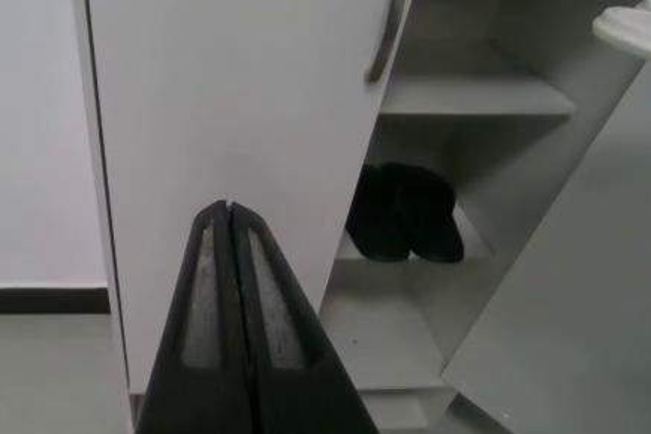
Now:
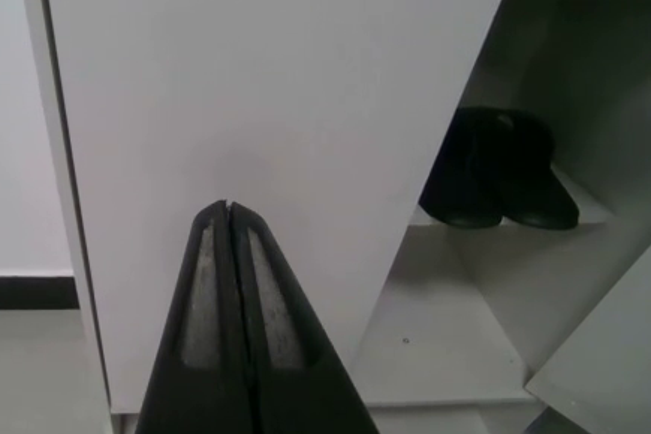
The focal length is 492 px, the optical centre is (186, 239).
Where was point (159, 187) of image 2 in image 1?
[173, 244]
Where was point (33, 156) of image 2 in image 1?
[70, 197]
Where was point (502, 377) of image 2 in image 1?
[426, 369]
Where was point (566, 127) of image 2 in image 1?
[468, 185]
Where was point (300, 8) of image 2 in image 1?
[257, 149]
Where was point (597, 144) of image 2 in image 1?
[484, 200]
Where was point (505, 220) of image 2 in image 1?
[412, 255]
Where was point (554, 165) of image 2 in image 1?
[460, 211]
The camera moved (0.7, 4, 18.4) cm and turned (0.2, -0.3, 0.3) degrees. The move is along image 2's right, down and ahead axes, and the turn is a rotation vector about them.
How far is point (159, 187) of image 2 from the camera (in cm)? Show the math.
Same point in image 1: (173, 244)
Lens distortion: small
Corrected for the turn = (173, 244) rotated by (-0.2, 0.3, -0.3) degrees = (176, 246)
Shift in y = 246 - 187 = 59 px
Pixels from centre = 246 - 239 = 7 px
Depth = (focal length * move down - pixels from centre * move ahead) / shift = (492 * 4 - 7 * 18.4) / 59 = (1968 - 128.8) / 59 = 1839.2 / 59 = 31.2 cm
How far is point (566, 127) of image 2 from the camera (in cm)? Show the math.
Same point in image 1: (468, 185)
Lens distortion: small
Corrected for the turn = (468, 185) rotated by (-0.2, 0.3, -0.3) degrees = (471, 185)
Shift in x = 471 - 566 = -95 px
Pixels from centre = 471 - 186 = 285 px
Depth = (focal length * move right - pixels from centre * move ahead) / shift = (492 * 0.7 - 285 * 18.4) / (-95) = (344.4 - 5244) / (-95) = -4899.6 / (-95) = 51.6 cm
